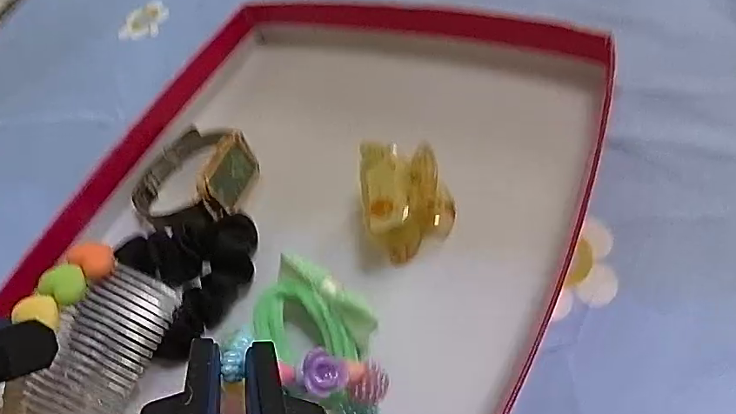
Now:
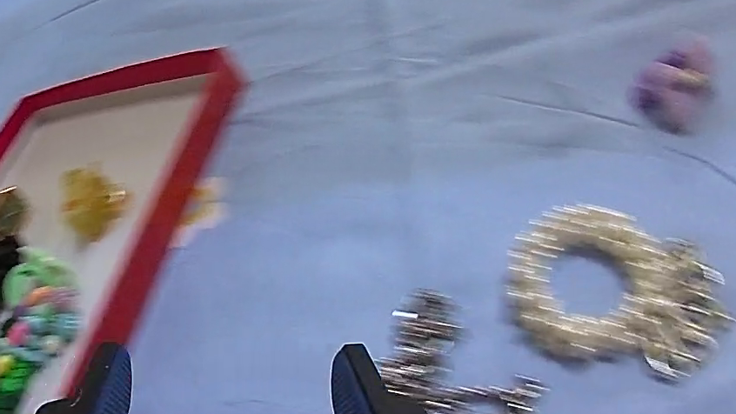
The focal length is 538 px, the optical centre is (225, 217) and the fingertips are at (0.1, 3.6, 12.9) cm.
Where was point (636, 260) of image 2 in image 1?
out of view
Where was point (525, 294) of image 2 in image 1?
out of view
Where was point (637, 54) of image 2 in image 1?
out of view
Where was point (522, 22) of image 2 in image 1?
out of view
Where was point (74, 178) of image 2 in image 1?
[379, 161]
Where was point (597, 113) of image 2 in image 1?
out of view
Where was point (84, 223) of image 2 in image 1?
[402, 240]
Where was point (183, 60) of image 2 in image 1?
[533, 27]
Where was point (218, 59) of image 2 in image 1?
[609, 49]
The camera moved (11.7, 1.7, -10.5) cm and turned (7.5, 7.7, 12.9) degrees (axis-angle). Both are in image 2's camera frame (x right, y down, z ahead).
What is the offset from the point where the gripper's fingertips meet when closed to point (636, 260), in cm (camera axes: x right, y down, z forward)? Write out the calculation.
Match in image 1: out of view, so can't triangulate
Depth ≈ 15.0 cm
Right of the camera ≈ 14.7 cm
Down from the camera ≈ 1.5 cm
Offset = (right, down, depth) - fingertips = (14.7, 1.5, 15.0) - (0.1, 3.6, 12.9) = (14.6, -2.1, 2.1) cm
Is that point where the fingertips would close? no
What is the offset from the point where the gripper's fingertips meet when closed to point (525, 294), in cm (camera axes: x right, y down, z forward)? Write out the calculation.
Match in image 1: out of view, so can't triangulate
Depth ≈ 16.6 cm
Right of the camera ≈ 10.5 cm
Down from the camera ≈ 2.7 cm
Offset = (right, down, depth) - fingertips = (10.5, 2.7, 16.6) - (0.1, 3.6, 12.9) = (10.4, -0.9, 3.7) cm
Is that point where the fingertips would close? no
